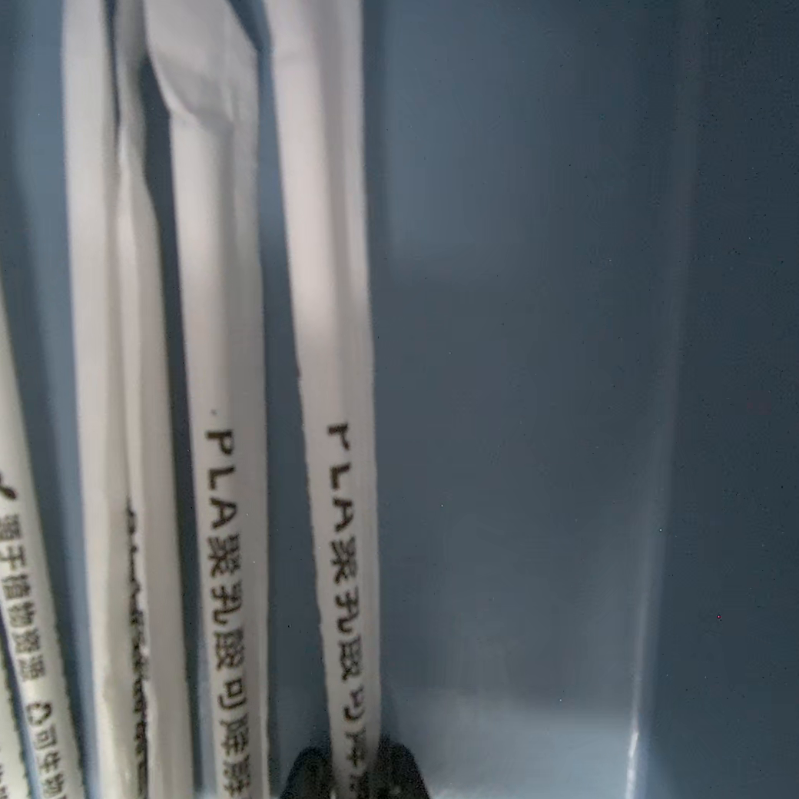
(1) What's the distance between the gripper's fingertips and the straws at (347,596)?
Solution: The straws at (347,596) sits 3.3 centimeters from the gripper's fingertips.
